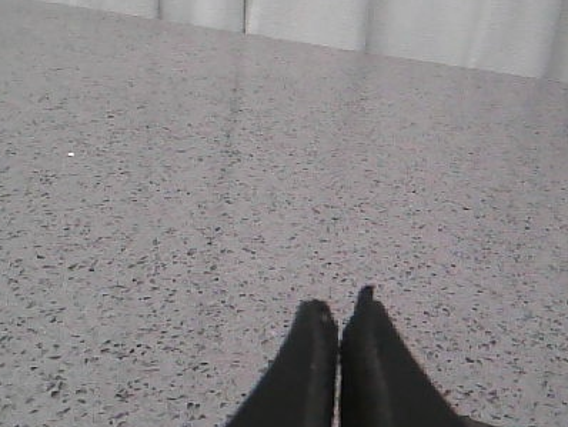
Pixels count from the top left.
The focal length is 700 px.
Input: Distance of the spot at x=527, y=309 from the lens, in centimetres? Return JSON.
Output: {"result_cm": 28.3}
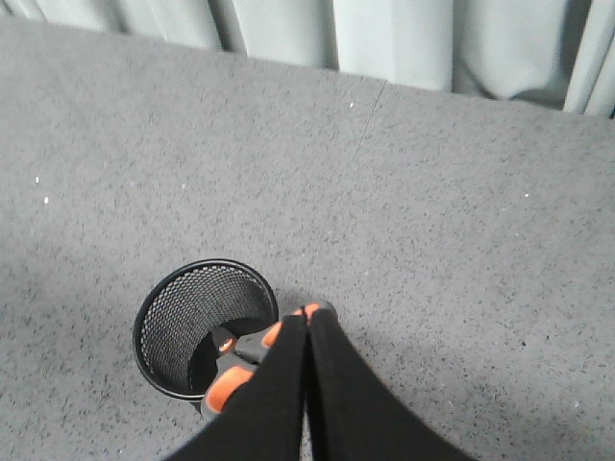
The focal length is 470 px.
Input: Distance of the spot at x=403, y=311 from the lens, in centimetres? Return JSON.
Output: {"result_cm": 38.1}
